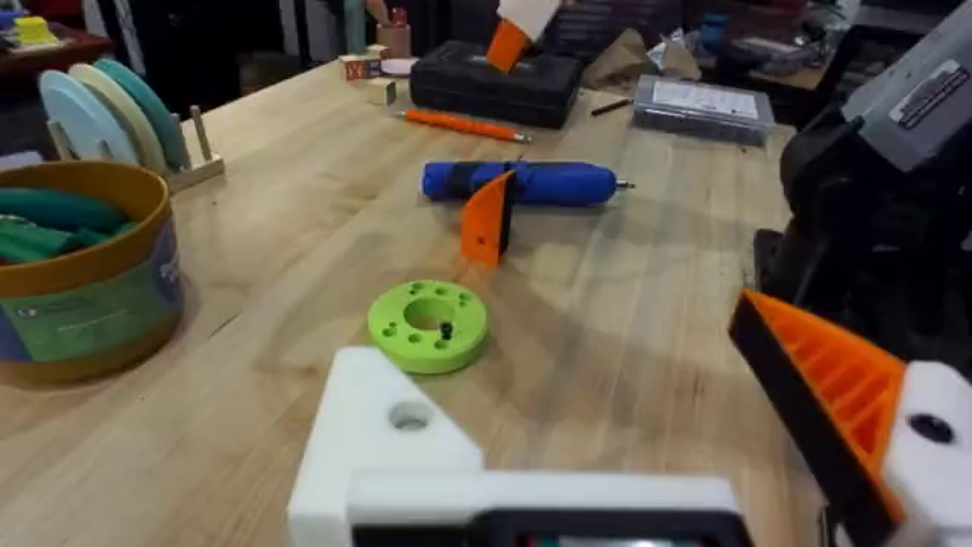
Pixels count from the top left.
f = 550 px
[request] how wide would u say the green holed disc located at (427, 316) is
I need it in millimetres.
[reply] 84 mm.
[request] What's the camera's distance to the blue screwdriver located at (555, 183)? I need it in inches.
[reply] 22.4 in.
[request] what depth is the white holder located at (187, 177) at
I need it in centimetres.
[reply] 57.4 cm.
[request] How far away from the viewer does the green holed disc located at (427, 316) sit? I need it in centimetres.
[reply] 42.6 cm.
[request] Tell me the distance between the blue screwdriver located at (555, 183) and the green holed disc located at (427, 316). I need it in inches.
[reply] 8.9 in.
